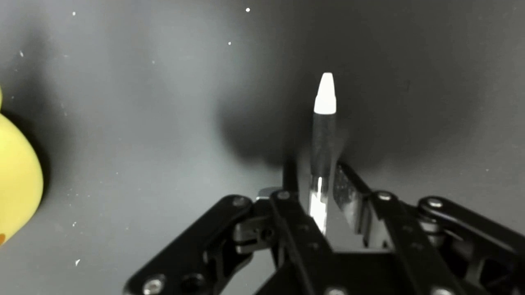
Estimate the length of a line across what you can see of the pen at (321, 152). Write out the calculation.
Actual size ≈ 1.1 cm
Edges: (311, 152), (331, 153)
Size in pixels = sqrt((331 - 311)^2 + (153 - 152)^2) = 20 px
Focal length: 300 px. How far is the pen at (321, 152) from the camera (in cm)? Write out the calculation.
Depth = focal length * actual size / size in pixels = 300 * 1.1 / 20 = 16.5 cm
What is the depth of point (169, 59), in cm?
15.0
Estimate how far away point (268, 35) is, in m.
0.147
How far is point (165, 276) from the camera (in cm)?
8.3
